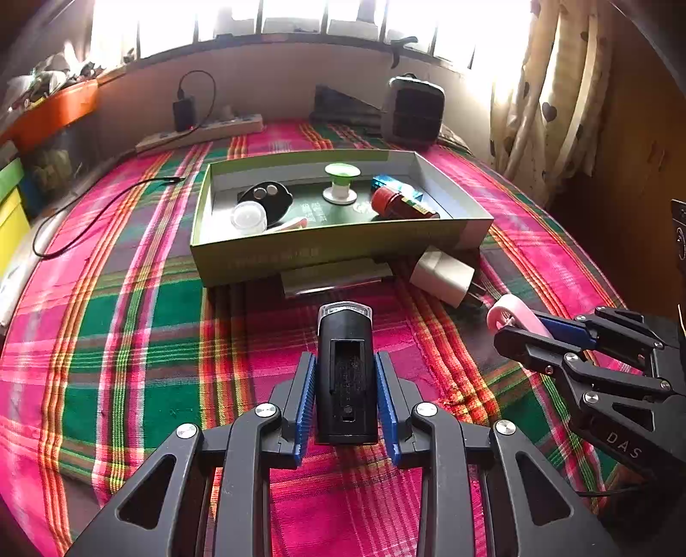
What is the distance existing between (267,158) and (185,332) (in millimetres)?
193

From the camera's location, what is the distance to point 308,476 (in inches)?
3.86

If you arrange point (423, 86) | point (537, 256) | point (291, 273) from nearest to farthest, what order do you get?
point (291, 273) < point (537, 256) < point (423, 86)

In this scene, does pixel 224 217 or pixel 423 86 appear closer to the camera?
pixel 224 217

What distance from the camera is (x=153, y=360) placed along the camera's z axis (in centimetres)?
12.3

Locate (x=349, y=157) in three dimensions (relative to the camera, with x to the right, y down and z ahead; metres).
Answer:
(0.008, -0.150, 0.271)

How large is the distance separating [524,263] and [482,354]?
14.0cm

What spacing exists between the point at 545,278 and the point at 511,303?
14.6 cm

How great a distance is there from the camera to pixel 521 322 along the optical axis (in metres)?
0.120

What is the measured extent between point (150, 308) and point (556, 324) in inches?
10.16

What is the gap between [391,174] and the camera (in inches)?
11.90

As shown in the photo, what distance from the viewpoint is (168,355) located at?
12.7cm

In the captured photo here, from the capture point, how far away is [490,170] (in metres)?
0.429

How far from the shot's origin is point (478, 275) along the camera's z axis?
0.203 metres

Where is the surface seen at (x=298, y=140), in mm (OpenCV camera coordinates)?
(-71, -245, 376)

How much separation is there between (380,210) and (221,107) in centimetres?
44.1

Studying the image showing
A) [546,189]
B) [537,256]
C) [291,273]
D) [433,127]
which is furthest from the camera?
[546,189]

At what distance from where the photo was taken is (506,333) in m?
0.123

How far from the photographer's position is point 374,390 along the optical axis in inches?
4.15

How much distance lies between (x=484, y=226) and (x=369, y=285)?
12.4 centimetres

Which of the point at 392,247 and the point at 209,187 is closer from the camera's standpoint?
the point at 392,247

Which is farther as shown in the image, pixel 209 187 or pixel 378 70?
pixel 378 70

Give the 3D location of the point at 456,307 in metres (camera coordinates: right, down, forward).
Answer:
(0.079, 0.011, 0.171)
